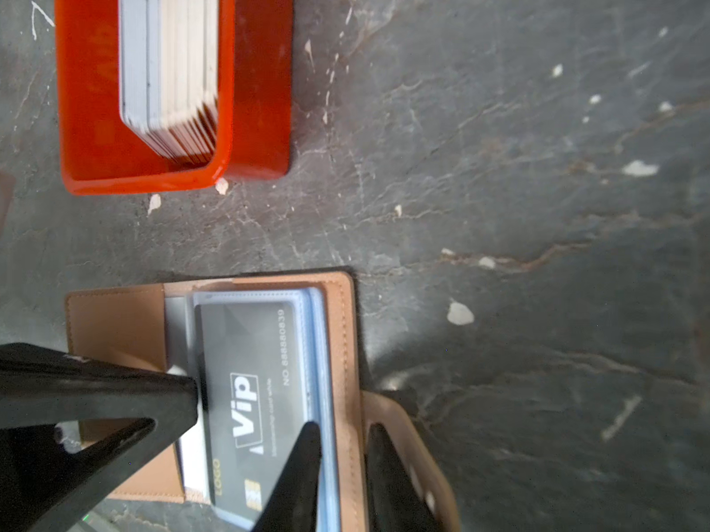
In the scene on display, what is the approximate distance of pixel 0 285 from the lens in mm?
257

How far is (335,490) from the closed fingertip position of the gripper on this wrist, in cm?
3.1

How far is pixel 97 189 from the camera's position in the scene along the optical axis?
0.351 feet

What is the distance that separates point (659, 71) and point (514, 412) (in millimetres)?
89

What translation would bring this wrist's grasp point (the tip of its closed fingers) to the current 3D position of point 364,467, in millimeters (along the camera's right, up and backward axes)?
(8, -17, -14)

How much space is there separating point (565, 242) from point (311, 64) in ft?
0.338

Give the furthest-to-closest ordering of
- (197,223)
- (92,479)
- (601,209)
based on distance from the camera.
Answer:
1. (197,223)
2. (92,479)
3. (601,209)

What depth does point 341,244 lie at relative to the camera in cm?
11.1

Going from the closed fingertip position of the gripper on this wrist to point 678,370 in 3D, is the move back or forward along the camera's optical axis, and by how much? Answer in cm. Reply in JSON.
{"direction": "back", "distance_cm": 1.9}

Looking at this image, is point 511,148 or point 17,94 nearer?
point 511,148

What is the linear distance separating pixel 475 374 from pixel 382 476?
42 millimetres

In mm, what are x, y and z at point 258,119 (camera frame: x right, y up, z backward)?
(-31, 44, -95)

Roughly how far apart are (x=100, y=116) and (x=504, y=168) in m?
0.158

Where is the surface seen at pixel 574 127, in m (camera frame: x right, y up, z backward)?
(0.058, 0.034, -0.081)

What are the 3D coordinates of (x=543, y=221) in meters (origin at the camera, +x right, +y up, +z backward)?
(0.052, 0.011, -0.085)

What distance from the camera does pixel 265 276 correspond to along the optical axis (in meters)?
0.127

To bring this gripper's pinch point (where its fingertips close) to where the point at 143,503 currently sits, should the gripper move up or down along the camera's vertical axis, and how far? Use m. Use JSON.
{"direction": "down", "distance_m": 0.084}

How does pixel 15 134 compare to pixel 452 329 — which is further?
pixel 15 134

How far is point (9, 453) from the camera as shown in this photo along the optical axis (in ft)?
0.319

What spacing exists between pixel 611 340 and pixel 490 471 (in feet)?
0.166

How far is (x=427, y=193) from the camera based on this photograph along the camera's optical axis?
9.8cm

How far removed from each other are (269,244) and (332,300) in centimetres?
3.7

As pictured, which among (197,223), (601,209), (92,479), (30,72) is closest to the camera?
(601,209)

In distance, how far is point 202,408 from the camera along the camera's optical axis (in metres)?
0.133

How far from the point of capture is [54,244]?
0.208 m

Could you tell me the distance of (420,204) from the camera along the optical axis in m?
0.099
